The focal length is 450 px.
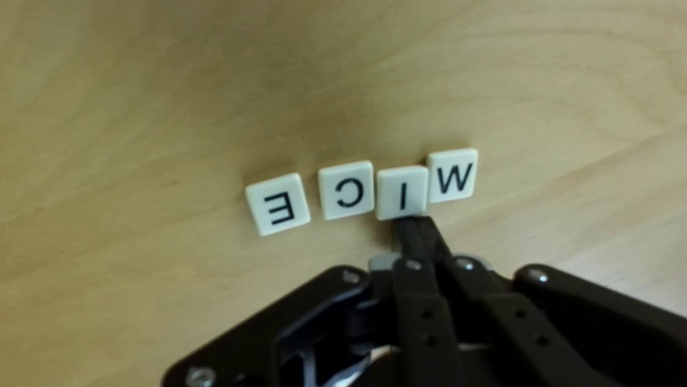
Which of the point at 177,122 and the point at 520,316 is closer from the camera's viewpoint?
the point at 520,316

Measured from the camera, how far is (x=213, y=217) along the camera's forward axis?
0.483 ft

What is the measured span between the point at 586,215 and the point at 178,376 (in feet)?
0.583

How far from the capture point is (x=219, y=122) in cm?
13.3

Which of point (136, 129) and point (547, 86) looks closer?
point (136, 129)

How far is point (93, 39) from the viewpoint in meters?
0.113

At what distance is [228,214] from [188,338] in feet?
0.186

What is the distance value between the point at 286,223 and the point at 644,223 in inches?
6.60

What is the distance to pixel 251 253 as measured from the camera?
15.8cm

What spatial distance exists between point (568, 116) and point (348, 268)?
105 mm

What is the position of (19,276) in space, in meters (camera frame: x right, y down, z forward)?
(-0.102, 0.026, 0.139)

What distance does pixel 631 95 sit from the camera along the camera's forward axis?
0.170m

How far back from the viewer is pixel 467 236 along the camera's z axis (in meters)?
0.183

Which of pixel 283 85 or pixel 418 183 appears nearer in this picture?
pixel 283 85

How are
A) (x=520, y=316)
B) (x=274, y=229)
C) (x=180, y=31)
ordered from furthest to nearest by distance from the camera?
1. (x=274, y=229)
2. (x=180, y=31)
3. (x=520, y=316)

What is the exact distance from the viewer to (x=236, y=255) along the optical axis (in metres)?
0.157

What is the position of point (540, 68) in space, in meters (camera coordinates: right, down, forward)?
(0.067, -0.043, 0.154)

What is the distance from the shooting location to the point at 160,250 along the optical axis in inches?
5.82

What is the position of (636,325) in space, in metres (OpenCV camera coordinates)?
(0.066, 0.029, 0.102)

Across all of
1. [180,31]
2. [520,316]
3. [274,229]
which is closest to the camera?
[520,316]

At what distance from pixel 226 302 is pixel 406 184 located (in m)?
0.080

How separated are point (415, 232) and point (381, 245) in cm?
2.3

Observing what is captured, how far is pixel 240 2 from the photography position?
11.9 cm
